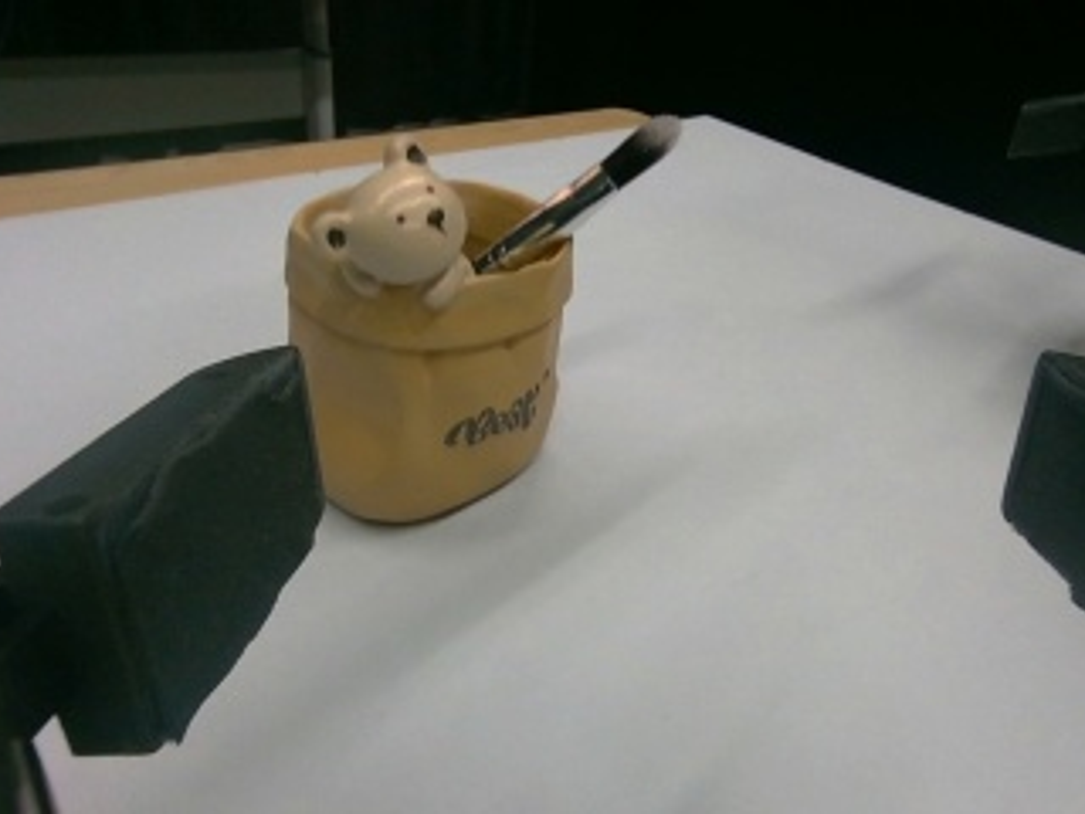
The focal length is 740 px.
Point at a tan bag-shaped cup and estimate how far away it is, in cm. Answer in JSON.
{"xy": [428, 381], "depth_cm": 19.0}
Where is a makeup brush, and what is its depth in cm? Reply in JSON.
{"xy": [567, 208], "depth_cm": 20.8}
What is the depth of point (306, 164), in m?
0.473
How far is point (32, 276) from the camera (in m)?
0.290
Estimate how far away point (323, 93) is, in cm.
172.2
